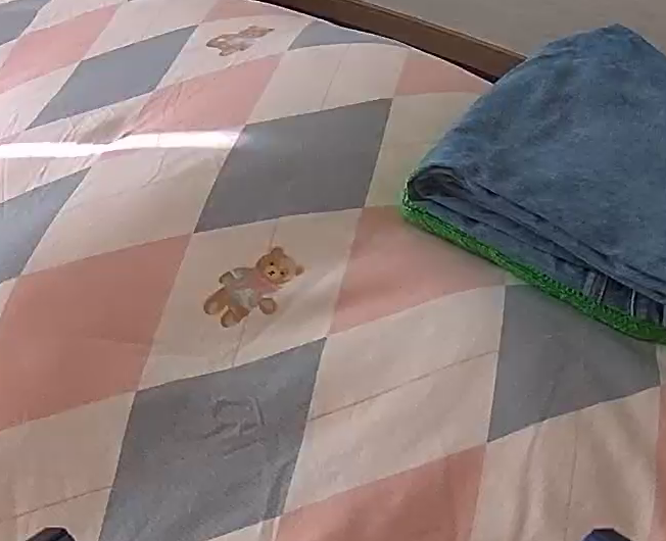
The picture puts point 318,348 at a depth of 53.6 centimetres.
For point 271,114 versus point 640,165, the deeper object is point 271,114.
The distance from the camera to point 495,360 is 51.0 centimetres.
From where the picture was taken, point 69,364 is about 52.1 centimetres away.
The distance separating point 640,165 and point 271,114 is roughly 32.9 centimetres.
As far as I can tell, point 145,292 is 56.0 centimetres from the camera.
